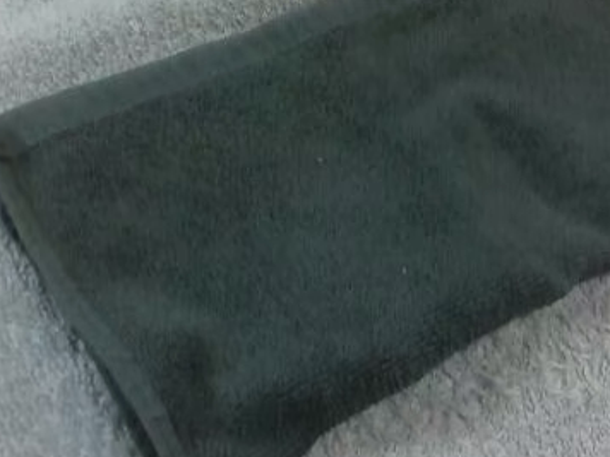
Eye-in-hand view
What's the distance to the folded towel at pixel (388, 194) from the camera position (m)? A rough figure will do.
about 0.35 meters
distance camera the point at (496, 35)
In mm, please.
about 384 millimeters
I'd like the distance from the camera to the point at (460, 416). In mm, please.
about 326 millimeters
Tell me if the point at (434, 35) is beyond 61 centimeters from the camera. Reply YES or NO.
NO
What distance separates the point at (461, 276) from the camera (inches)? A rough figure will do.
about 13 inches
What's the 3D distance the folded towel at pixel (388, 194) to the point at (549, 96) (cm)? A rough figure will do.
about 8 centimeters
